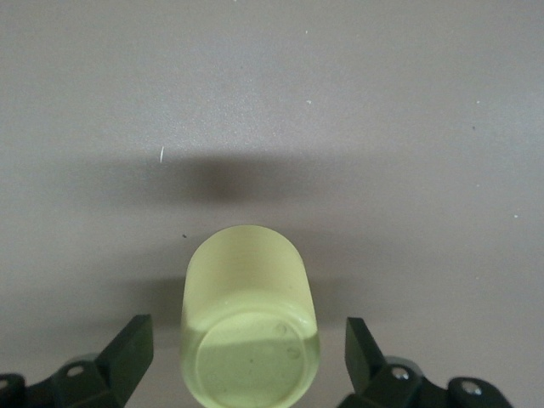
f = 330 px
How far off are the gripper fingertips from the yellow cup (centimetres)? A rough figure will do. 4
